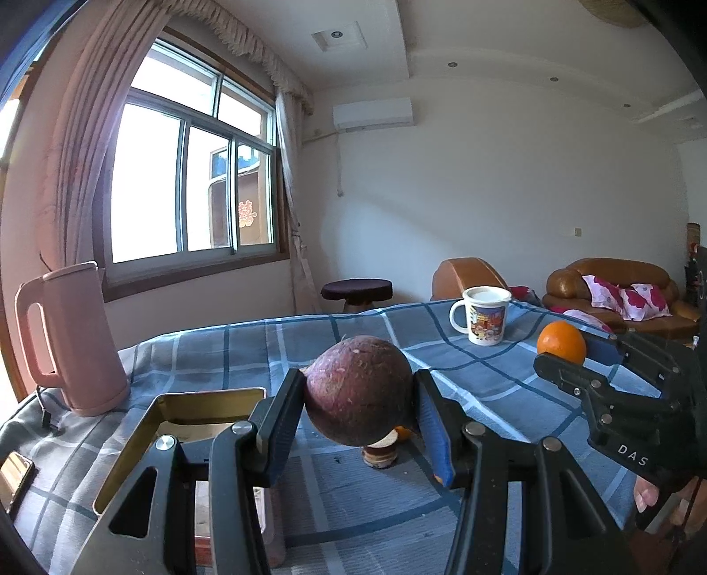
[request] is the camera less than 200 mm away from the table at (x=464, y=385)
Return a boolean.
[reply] False
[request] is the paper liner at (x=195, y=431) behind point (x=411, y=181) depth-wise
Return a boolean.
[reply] False
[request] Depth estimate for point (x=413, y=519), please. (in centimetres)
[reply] 15.6 cm, roughly.
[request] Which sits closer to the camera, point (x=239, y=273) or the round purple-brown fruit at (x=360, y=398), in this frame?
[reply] Pretty sure it's the round purple-brown fruit at (x=360, y=398).
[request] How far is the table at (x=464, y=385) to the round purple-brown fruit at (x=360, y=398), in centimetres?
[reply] They're about 30.3 cm apart.
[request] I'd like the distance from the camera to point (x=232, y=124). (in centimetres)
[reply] I'd estimate 166.8 cm.
